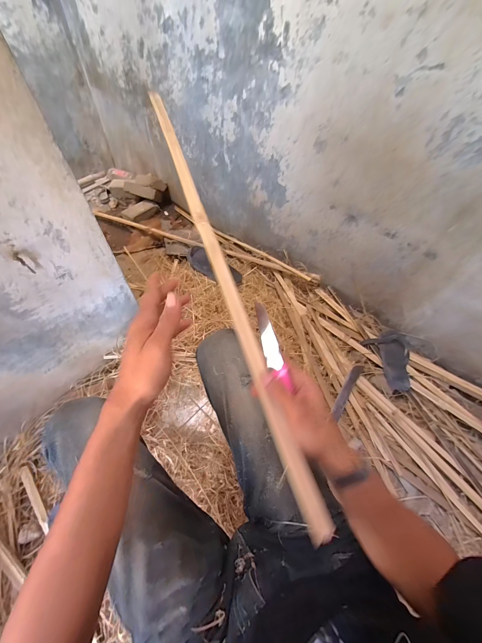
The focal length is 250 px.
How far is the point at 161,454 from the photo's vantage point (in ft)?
2.548

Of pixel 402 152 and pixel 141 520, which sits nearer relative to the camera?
pixel 141 520

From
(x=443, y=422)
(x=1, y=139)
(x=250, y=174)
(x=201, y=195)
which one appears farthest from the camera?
(x=201, y=195)

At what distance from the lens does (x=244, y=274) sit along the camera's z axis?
1.145 m

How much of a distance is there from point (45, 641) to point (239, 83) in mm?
1327

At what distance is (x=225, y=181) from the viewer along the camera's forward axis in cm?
122.9

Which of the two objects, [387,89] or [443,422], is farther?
[443,422]

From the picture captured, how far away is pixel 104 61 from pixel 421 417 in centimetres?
217.7

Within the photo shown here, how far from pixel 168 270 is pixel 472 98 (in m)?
1.106

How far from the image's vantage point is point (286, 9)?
0.697 meters

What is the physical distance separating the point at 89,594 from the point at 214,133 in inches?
54.56

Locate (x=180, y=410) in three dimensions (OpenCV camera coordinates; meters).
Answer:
(-0.215, 0.315, 0.898)

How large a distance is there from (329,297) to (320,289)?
0.056 metres

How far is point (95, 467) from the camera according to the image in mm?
236

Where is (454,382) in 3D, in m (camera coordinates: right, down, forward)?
(0.788, 0.225, 0.931)

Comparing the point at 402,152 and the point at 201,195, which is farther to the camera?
the point at 201,195

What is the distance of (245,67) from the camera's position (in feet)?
2.826

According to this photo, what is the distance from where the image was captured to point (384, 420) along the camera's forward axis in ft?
2.825

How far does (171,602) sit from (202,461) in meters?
0.425

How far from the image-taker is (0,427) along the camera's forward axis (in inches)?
30.41

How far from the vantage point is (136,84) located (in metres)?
1.243

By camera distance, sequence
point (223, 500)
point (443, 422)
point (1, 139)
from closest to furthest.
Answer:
point (1, 139), point (223, 500), point (443, 422)

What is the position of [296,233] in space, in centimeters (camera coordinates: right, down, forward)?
(24.9, -39.1, 112.3)
